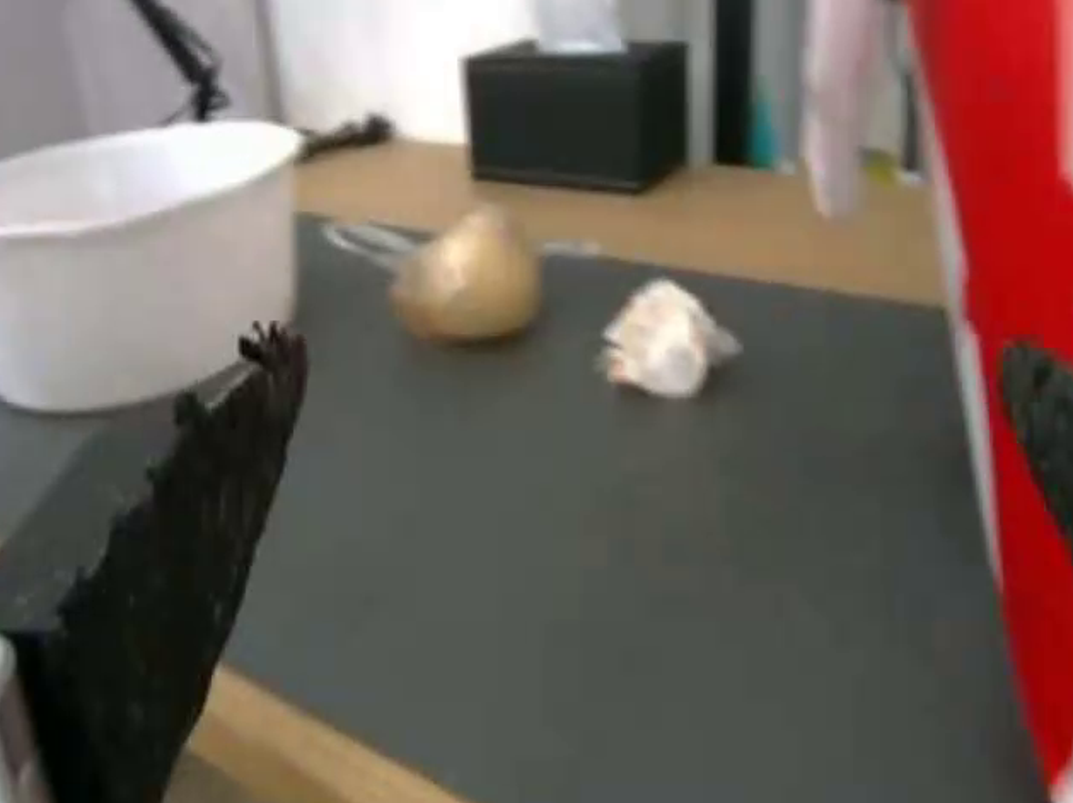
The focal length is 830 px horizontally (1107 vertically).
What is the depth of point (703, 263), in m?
0.625
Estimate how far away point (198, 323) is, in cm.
48.1
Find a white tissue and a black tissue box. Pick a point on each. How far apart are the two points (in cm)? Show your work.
White tissue: pixel (662, 341), depth ≈ 46.3 cm
Black tissue box: pixel (560, 120), depth ≈ 80.9 cm
Gap across the image ≈ 18.0 cm
Depth gap = 80.9 − 46.3 = 34.6 cm
Straight-line distance = √(gap across the image² + depth gap²) = √(18.0² + 34.6²) = 39.0 cm
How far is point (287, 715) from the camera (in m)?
0.298
